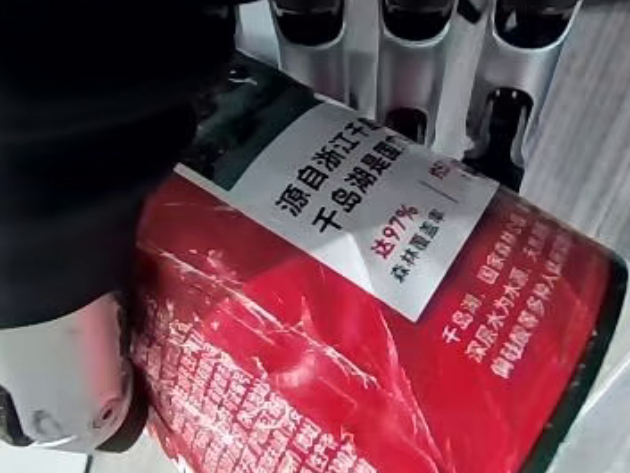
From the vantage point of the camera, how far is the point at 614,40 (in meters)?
0.652

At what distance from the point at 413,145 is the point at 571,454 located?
0.052 m

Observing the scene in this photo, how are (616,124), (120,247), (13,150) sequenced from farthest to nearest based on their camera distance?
(616,124) > (120,247) > (13,150)

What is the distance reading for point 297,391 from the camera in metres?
0.076

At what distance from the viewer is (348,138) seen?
0.285 feet

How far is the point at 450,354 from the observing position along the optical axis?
7.6cm

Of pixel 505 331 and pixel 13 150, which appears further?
pixel 505 331

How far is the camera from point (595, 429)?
2.88 inches

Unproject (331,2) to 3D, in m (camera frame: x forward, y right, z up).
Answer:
(0.121, 0.004, 0.053)

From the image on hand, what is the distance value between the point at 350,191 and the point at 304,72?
0.066 m

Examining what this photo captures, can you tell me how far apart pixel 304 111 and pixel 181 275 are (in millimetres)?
33

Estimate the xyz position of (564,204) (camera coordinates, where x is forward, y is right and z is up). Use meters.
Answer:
(0.673, 0.319, 0.041)

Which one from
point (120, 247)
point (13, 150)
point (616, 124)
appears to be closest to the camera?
point (13, 150)

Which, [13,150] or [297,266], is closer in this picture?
[13,150]

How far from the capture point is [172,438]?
91 mm

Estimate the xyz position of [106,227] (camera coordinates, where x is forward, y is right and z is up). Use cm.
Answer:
(6.5, -2.5, 0.1)

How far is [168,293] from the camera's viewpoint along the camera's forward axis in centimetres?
8.2

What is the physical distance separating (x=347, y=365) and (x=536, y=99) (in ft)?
0.314

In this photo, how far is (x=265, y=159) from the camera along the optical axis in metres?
0.084

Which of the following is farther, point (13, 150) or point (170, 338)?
point (170, 338)

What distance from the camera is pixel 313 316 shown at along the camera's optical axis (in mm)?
77

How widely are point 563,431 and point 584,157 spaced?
67.2 cm
